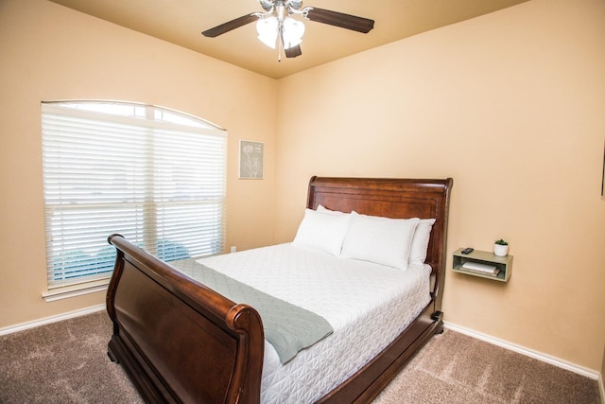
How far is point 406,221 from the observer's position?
272cm

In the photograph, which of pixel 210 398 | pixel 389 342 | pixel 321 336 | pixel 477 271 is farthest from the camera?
pixel 477 271

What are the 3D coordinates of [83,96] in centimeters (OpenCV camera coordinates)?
(-196, -95, 273)

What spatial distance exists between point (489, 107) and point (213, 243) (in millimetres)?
3241

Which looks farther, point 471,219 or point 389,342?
point 471,219

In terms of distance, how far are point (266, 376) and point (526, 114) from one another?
2607 mm

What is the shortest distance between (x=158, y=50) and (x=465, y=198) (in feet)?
10.9

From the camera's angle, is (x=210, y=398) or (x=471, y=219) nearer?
(x=210, y=398)

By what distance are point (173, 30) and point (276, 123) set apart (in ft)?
5.72

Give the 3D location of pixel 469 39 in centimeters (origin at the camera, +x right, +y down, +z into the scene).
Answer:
(143, -139, 261)

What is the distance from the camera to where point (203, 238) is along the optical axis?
146 inches

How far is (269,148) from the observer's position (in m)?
4.31

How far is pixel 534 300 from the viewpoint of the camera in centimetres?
238

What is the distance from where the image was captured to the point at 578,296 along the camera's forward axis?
87.0 inches

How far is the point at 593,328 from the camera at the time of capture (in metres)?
2.16

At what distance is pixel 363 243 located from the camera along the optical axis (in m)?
2.72

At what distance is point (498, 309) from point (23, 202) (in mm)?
4049

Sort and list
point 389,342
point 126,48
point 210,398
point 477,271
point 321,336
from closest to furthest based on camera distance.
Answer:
point 210,398, point 321,336, point 389,342, point 477,271, point 126,48

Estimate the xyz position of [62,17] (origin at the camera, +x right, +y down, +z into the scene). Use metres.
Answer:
(-2.02, -1.56, 2.57)

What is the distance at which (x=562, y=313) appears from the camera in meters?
2.27

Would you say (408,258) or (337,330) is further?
(408,258)

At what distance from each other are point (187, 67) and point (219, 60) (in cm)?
43

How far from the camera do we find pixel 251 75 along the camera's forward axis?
13.1ft
